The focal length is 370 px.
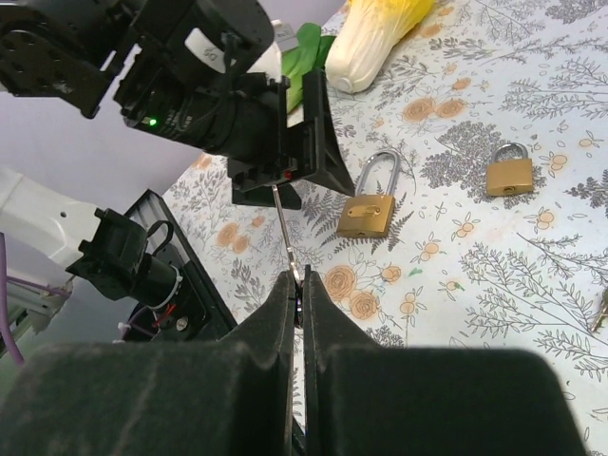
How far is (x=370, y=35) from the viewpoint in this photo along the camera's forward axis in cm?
49.5

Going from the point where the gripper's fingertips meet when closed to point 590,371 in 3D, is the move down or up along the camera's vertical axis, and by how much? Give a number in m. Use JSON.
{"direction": "down", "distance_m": 0.070}

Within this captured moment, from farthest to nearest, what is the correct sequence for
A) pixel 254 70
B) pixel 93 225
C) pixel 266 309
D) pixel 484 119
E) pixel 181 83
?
pixel 93 225 → pixel 484 119 → pixel 254 70 → pixel 181 83 → pixel 266 309

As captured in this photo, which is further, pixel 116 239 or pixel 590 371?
pixel 116 239

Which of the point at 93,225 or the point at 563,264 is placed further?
the point at 93,225

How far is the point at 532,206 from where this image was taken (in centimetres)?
31.3

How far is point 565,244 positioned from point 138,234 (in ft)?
1.449

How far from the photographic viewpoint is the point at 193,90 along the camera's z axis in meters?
0.258

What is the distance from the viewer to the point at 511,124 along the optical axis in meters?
0.367

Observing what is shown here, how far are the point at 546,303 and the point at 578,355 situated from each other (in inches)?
1.56

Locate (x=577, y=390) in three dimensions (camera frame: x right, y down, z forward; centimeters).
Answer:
(17.3, 10.1, 23.4)

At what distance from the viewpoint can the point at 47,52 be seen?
0.700ft

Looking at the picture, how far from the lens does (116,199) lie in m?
0.740

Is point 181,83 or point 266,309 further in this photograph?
point 181,83

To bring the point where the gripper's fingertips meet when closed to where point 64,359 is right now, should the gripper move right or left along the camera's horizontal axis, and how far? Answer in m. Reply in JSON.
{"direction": "left", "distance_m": 0.021}

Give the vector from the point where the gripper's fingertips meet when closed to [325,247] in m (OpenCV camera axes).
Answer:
(0.025, -0.002, 0.269)

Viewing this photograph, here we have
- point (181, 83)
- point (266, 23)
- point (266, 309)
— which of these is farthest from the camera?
point (181, 83)

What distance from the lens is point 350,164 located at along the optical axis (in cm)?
46.9

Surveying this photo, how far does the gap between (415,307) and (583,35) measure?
1.084ft

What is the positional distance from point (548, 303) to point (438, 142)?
0.678 ft

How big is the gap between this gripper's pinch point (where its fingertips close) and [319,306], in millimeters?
44

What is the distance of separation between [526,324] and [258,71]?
289 mm

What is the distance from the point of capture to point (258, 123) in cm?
30.7

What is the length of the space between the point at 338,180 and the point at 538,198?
171mm

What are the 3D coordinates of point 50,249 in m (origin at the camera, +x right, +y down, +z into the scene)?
(-0.271, 0.018, 0.395)

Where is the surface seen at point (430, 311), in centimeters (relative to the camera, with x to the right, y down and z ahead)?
(10.6, 6.6, 31.3)

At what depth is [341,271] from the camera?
388mm
